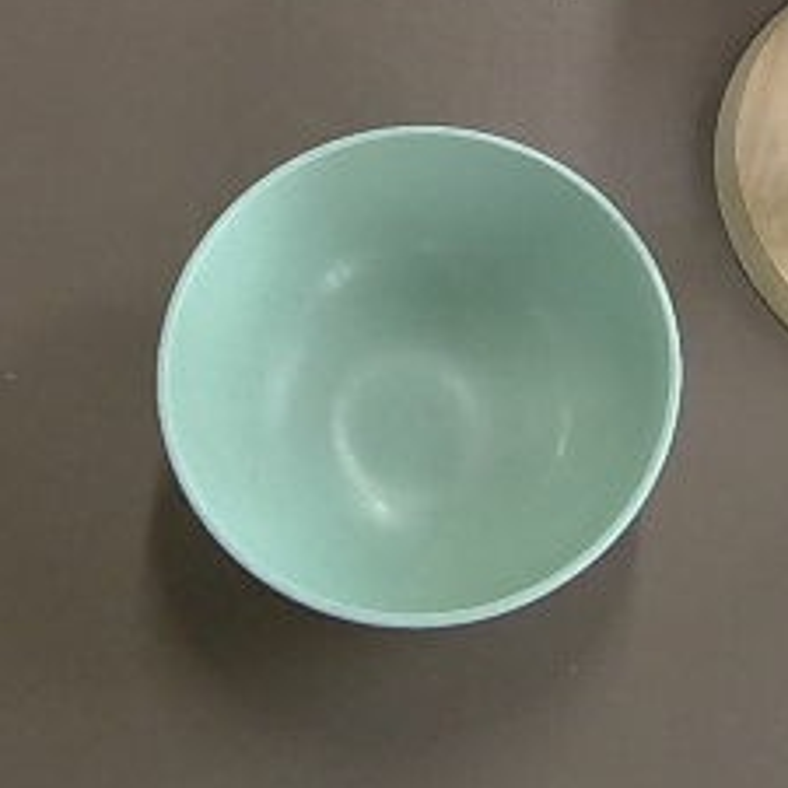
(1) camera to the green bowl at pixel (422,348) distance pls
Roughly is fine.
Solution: ~46 cm
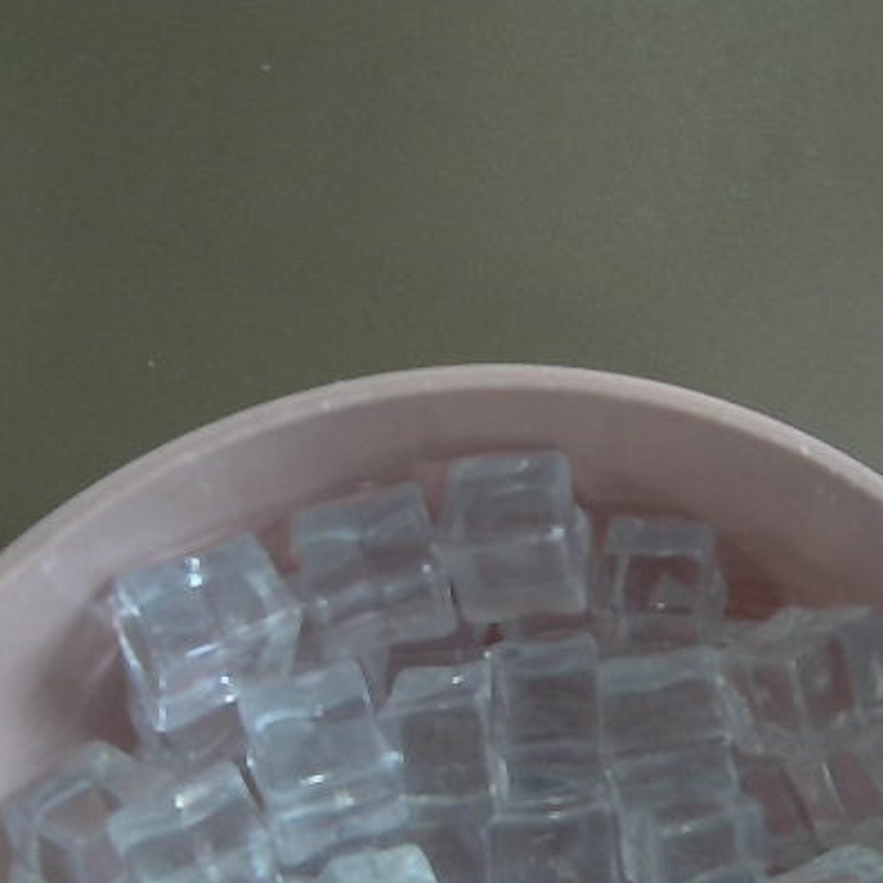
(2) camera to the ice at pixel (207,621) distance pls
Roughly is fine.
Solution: ~17 cm
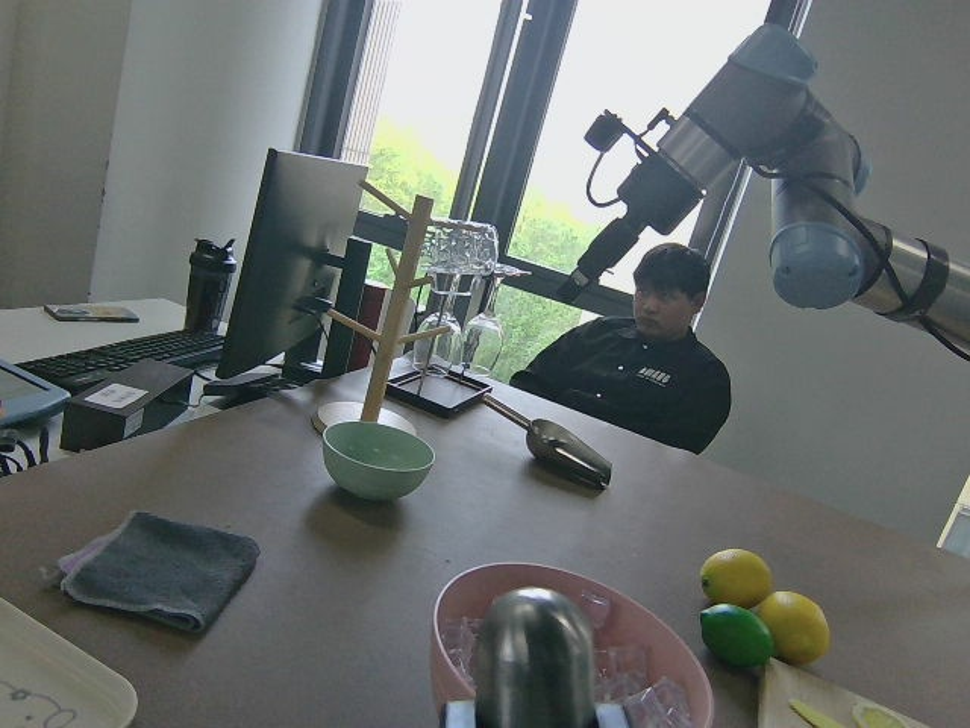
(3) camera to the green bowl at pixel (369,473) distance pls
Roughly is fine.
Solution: ~80 cm
